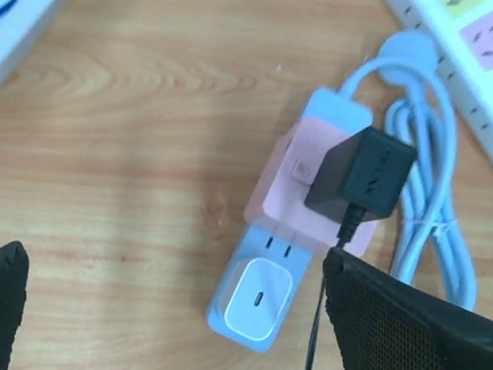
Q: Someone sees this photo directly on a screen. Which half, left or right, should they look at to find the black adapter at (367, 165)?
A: right
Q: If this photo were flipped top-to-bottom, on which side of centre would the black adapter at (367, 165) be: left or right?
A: right
